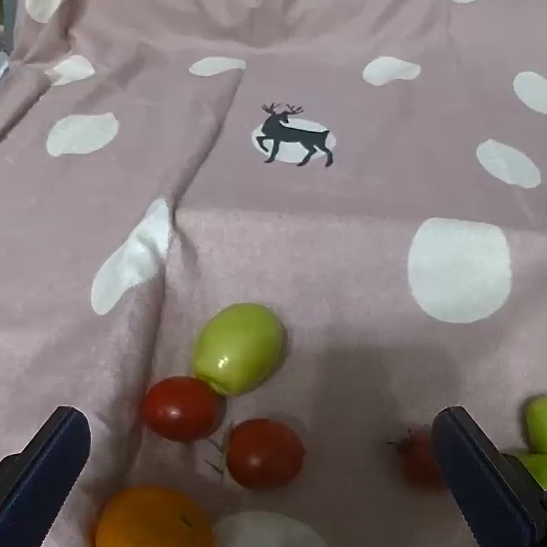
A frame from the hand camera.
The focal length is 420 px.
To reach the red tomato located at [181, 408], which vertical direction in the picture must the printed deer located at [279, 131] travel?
Down.
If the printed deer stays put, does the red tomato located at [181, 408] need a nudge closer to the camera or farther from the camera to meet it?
Farther.
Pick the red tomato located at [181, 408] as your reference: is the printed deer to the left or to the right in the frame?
Right.
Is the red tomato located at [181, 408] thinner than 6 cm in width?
Yes.
